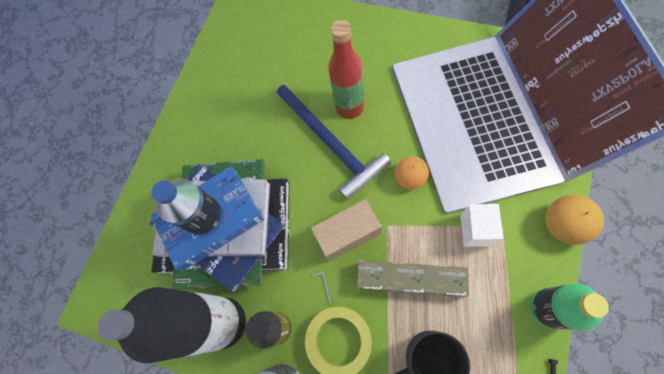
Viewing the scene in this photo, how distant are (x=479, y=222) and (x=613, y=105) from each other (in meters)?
0.282

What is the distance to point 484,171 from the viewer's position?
2.376 ft

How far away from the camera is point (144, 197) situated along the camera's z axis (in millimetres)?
792

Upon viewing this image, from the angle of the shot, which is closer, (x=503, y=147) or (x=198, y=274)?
(x=198, y=274)

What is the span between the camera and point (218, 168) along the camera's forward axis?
75.2 cm

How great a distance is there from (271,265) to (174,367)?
0.798 feet

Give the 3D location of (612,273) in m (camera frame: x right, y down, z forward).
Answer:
(1.054, 0.325, 1.470)

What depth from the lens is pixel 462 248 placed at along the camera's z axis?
2.283 feet

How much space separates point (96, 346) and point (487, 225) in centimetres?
163.5

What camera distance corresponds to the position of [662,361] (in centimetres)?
136.3

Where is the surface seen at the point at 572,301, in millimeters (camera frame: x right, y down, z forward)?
(333, 158, 541)

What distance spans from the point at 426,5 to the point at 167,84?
1.354 metres

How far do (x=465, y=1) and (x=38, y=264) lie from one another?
7.657 feet

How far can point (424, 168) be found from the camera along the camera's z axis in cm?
69.9

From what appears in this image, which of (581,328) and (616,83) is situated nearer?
(581,328)

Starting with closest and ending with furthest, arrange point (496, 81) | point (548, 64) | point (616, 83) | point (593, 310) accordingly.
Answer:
point (593, 310) → point (616, 83) → point (548, 64) → point (496, 81)

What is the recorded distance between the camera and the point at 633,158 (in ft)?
5.250

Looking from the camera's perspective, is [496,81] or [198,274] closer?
[198,274]

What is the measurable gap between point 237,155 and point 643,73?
0.703 m

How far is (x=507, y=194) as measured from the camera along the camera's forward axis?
2.320 ft

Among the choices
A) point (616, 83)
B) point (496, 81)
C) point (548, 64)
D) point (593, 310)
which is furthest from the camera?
point (496, 81)

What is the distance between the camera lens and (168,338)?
0.455 metres

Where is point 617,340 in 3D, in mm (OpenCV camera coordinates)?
(1021, 549, 1397)
